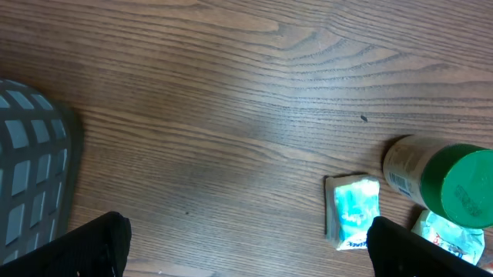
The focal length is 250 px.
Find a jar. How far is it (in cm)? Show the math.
Pixel: (437, 168)
Edge pixels: (434, 212), (448, 140)
Size in the image = √((448 - 434)² + (212 - 140)²) = 73 px
Actual size ≈ 6.3 cm
Distance = focal length · actual size / size in the image = 250 · 6.3 / 73 = 21.6 cm
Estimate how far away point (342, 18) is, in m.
0.253
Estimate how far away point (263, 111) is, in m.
0.264
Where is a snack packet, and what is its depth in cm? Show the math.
Pixel: (351, 191)
Edge pixels: (352, 176), (353, 249)
Size in the image = √((353 - 352)² + (249 - 176)²) = 73 px
Actual size ≈ 7.5 cm
Distance = focal length · actual size / size in the image = 250 · 7.5 / 73 = 25.7 cm
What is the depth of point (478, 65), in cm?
26.4
